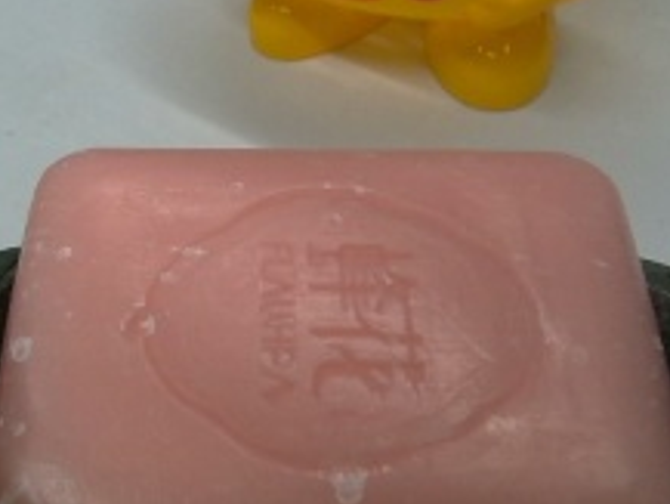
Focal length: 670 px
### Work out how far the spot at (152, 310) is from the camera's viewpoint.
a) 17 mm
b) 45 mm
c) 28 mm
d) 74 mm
d) 74 mm

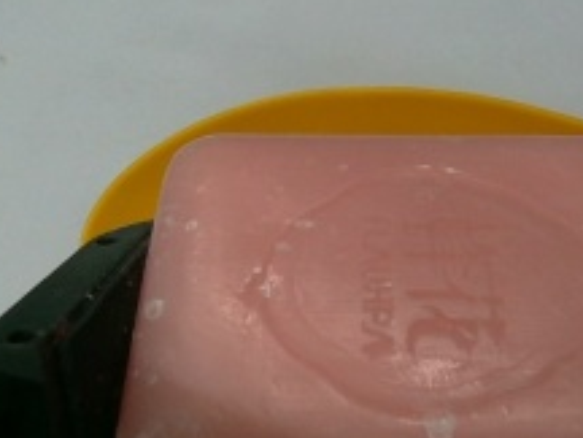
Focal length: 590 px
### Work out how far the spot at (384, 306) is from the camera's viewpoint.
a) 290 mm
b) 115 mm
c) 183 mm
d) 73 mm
d) 73 mm

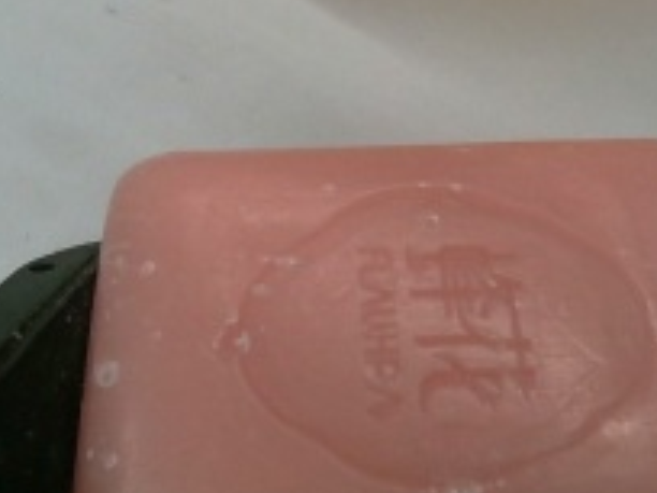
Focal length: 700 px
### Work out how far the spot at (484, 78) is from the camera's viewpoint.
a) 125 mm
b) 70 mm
a) 125 mm

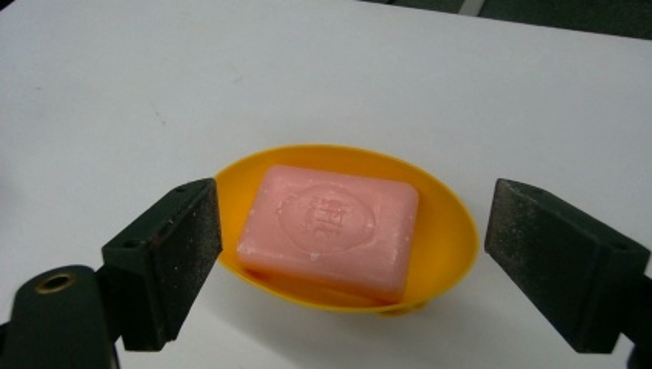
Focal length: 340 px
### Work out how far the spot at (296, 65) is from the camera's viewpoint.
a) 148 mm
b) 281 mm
b) 281 mm

